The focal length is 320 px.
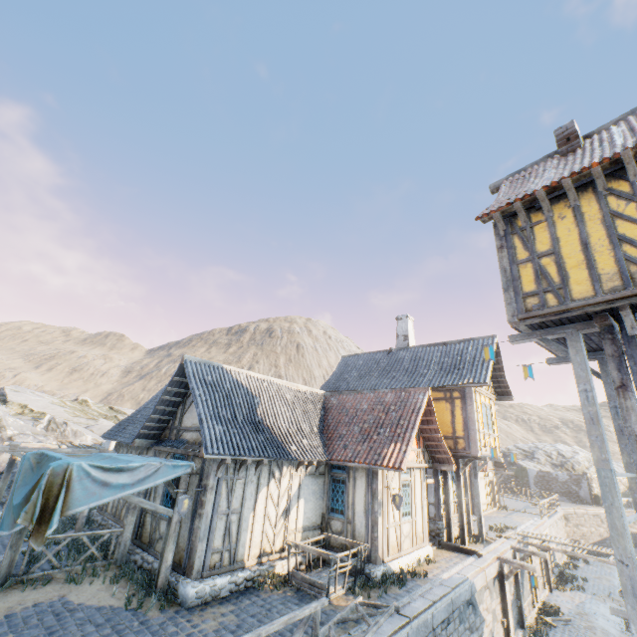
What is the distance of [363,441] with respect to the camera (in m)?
12.2

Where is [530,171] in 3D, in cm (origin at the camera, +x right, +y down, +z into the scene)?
(677, -470, 1020)

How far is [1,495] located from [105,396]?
72.4 metres

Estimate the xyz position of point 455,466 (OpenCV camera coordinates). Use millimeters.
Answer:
(5925, 6399, 13789)

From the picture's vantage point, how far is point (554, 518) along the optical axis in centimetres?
2519

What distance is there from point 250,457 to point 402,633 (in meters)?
5.51

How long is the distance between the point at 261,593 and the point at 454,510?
11483 mm

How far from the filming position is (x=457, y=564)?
12.0 m

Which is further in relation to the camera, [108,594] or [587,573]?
[587,573]

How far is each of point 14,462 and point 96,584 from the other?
8.51 metres

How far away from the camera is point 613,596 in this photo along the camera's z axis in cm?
1914

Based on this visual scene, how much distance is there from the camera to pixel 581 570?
23359mm

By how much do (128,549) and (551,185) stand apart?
51.5 ft

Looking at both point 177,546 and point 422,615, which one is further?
point 177,546

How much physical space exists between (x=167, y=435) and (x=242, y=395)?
3183 mm

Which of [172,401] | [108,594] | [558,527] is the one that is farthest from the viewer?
[558,527]

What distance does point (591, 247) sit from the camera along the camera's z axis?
680 cm

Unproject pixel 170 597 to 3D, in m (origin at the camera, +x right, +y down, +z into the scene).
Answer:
(-3.65, 6.89, 7.86)

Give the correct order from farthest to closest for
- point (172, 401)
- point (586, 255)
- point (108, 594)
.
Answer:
point (172, 401) → point (108, 594) → point (586, 255)

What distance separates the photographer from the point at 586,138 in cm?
938

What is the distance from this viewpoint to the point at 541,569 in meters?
18.9

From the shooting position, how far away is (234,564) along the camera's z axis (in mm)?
9055
